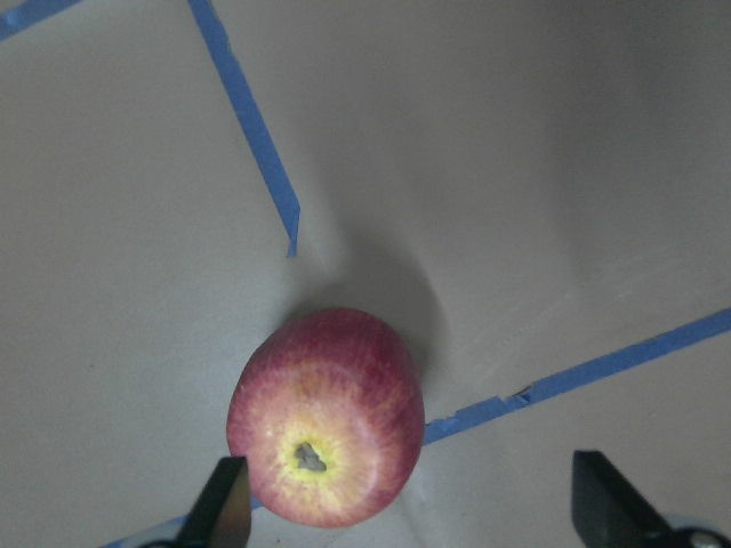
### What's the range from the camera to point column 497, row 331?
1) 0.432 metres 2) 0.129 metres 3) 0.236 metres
3) 0.236 metres

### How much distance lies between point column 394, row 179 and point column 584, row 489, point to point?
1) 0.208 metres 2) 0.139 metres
2) 0.139 metres

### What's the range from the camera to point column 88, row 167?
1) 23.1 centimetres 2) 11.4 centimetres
1) 23.1 centimetres

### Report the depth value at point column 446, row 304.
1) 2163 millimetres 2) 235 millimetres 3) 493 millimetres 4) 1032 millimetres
2) 235 millimetres

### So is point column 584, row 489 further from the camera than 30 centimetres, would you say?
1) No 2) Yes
1) No

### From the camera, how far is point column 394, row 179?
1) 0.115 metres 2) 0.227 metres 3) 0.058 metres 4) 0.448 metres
2) 0.227 metres

